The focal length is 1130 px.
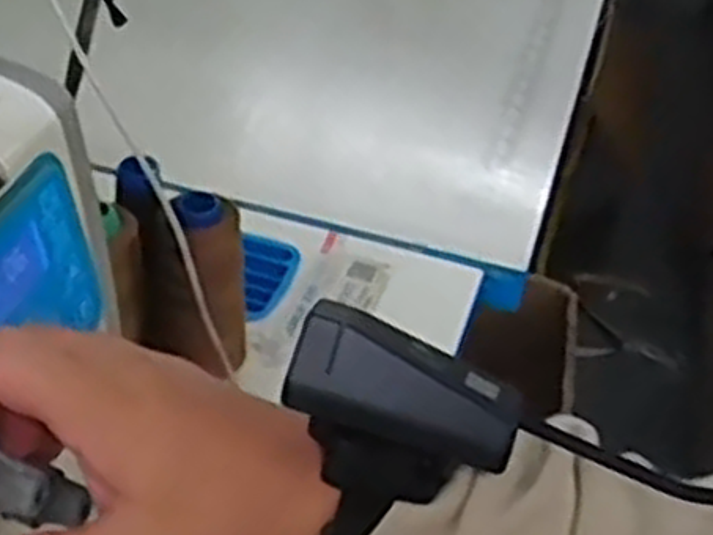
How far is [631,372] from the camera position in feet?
6.381

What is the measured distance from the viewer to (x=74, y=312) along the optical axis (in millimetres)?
437

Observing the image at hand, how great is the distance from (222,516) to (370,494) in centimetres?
4.7

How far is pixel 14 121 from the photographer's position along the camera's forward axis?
0.406m

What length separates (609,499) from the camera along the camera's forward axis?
354 mm

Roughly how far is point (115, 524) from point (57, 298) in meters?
0.116

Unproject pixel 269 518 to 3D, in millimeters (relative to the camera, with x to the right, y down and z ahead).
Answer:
(-27, 78, 344)

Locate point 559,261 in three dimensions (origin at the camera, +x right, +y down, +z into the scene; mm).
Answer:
(351, -8, 1987)

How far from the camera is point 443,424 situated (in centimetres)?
32.6

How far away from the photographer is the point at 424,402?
0.327 m

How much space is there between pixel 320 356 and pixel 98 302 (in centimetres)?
14.8

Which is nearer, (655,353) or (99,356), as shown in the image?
(99,356)

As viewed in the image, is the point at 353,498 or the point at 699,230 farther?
the point at 699,230

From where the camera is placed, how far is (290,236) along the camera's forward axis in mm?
758

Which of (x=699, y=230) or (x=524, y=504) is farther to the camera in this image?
(x=699, y=230)

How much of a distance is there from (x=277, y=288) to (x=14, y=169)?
32.5cm

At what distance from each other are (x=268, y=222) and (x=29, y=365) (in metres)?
0.428

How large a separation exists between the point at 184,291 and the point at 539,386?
0.490 meters

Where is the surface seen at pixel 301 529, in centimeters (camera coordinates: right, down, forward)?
(-1.7, 8.1, 34.5)

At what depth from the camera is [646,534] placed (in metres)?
0.353

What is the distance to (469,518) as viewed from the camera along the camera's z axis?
34.1cm
